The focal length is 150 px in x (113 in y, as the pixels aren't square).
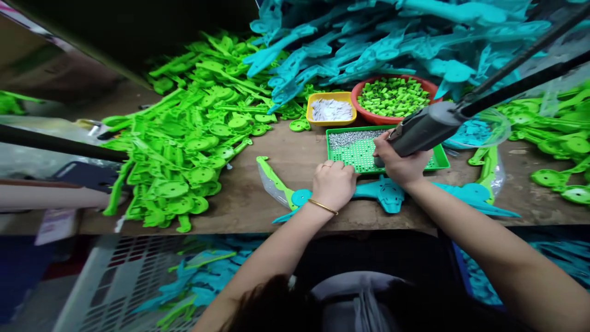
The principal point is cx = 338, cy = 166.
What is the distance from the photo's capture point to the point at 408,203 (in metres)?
0.31

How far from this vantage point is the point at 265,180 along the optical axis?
1.070ft

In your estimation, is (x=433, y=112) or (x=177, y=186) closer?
(x=433, y=112)

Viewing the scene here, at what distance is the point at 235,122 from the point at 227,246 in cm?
76.9

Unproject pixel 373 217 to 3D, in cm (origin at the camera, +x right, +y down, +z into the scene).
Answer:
(7.2, 13.7, 30.2)

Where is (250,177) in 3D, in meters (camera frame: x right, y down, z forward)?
(-0.208, 0.035, 0.356)

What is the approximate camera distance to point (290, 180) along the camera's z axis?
13.90 inches

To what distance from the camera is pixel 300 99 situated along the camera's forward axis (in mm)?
414

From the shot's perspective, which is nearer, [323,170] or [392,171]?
[392,171]

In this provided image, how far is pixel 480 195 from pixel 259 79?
2.056 feet

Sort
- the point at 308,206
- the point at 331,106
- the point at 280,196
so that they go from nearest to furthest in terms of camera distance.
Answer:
the point at 308,206 < the point at 280,196 < the point at 331,106

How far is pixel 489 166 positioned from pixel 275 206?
468mm

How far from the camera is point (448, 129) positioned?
0.435 ft

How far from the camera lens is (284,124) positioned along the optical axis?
404mm

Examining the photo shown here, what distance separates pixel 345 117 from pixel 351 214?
0.981 feet

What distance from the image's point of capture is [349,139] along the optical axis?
0.35m

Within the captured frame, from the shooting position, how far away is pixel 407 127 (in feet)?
0.51

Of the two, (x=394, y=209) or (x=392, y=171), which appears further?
(x=394, y=209)

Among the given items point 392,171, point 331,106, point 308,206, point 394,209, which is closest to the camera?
point 392,171

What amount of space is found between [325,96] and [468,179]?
1.395 ft

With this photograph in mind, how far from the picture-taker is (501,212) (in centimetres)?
26.8

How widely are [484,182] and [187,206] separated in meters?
0.59

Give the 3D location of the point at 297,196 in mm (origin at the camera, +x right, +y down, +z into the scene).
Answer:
(-81, 82, 298)
